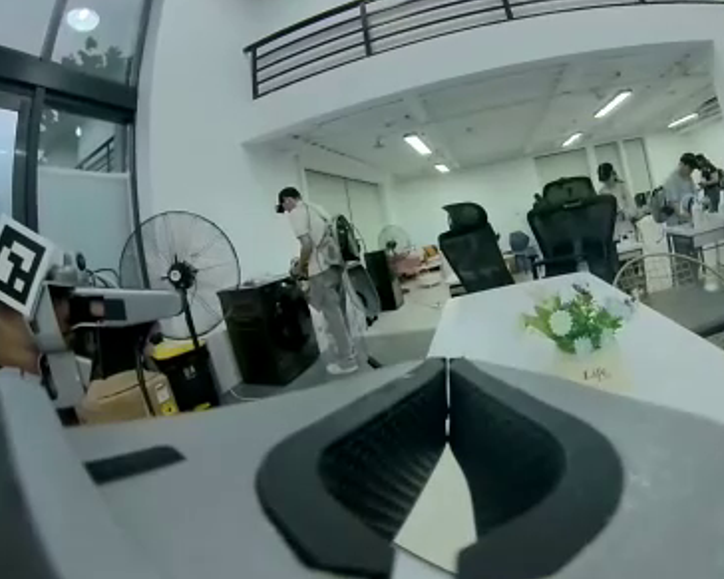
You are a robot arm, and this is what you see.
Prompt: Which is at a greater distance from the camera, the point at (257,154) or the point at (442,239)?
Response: the point at (257,154)

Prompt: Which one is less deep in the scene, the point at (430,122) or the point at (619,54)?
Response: the point at (619,54)

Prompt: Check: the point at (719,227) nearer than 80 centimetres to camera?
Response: nope

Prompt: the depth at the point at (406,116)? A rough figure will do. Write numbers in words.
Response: three hundred fifty-six centimetres

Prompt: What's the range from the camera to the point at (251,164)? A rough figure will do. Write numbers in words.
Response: three hundred forty-two centimetres

